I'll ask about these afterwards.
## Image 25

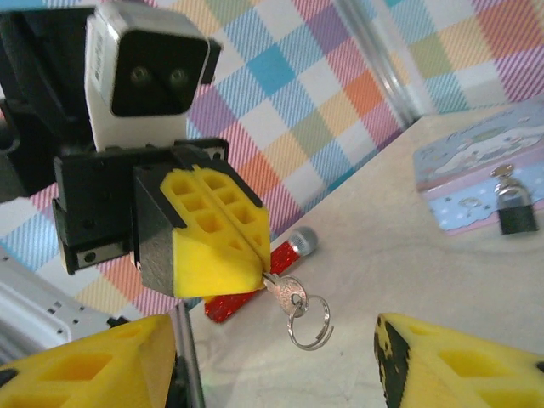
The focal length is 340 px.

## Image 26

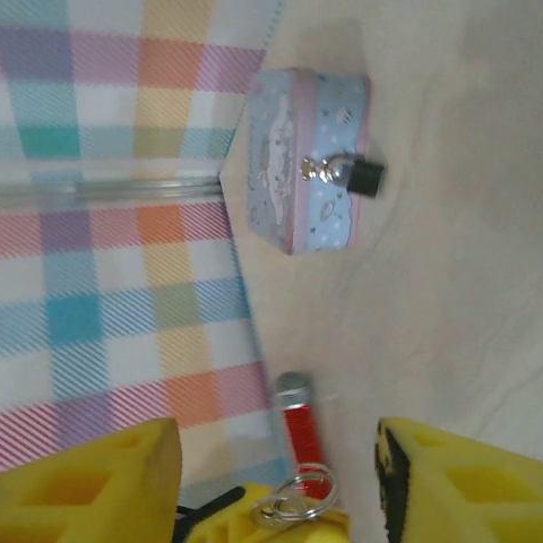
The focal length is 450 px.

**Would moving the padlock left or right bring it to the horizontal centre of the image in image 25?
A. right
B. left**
B. left

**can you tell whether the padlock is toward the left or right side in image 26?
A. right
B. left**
A. right

